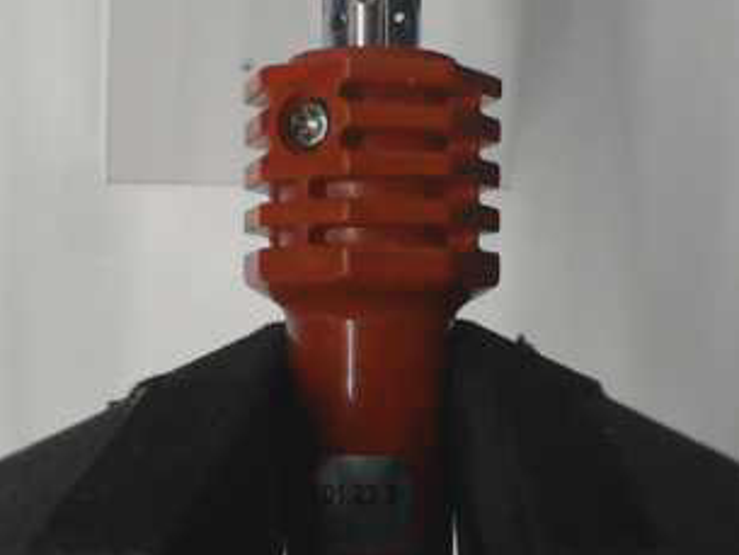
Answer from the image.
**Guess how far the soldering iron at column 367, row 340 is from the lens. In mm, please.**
around 149 mm

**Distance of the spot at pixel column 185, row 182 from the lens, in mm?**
around 207 mm

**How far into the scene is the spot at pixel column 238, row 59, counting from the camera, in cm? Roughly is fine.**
around 21 cm

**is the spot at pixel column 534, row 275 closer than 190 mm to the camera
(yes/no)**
no

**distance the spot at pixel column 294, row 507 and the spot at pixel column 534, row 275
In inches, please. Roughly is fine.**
around 4 in

